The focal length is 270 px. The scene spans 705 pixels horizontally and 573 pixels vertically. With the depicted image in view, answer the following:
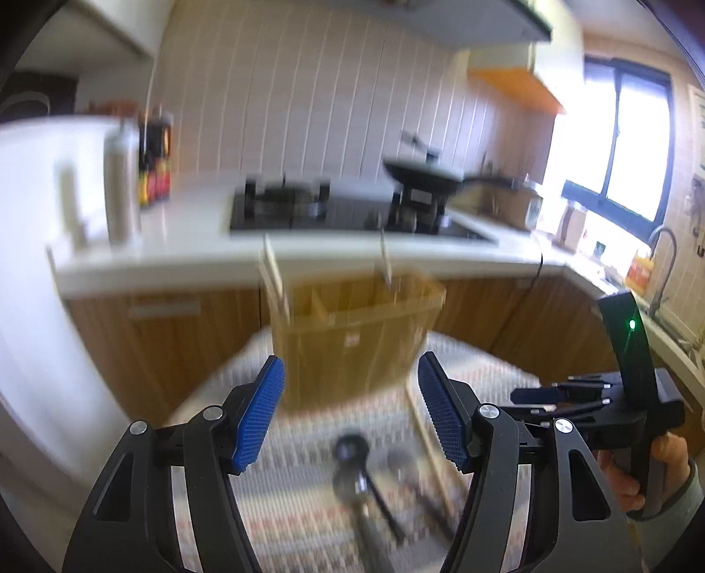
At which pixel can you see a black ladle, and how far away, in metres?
[353, 450], 0.260 metres

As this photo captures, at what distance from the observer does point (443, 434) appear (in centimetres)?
8.6

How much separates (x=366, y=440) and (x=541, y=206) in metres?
1.27

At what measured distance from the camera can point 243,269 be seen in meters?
0.38

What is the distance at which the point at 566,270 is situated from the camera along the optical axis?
0.78m

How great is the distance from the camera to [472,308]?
2.284 feet

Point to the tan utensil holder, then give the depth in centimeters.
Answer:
[357,340], 25.6 centimeters

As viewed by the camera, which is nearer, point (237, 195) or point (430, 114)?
point (237, 195)

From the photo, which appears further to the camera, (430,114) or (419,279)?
(430,114)

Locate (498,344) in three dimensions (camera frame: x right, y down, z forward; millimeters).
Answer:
(536, 192, 884)

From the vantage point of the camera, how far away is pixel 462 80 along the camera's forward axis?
855 mm

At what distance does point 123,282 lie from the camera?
308 mm

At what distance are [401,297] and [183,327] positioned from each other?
364 millimetres

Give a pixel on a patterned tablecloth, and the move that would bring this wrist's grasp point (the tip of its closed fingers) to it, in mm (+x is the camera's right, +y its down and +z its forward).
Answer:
(309, 507), offset (-42, 172, 67)

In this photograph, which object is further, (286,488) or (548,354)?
(548,354)

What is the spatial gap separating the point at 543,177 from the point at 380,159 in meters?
0.93

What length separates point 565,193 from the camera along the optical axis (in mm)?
1162

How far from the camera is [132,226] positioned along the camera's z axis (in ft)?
1.13

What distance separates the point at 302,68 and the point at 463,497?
3.672 ft

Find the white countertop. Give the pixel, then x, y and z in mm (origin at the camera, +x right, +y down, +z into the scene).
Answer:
(176, 260), at (-257, -45, 334)

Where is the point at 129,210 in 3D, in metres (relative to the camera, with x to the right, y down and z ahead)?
(-0.377, -0.137, 0.326)
